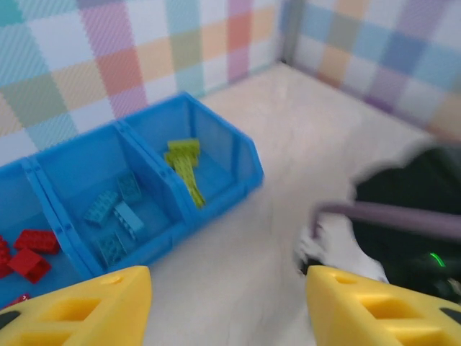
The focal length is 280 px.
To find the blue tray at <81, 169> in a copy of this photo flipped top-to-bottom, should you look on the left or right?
Left

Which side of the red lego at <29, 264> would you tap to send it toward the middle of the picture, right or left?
Left

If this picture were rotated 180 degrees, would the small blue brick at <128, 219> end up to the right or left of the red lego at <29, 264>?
Left

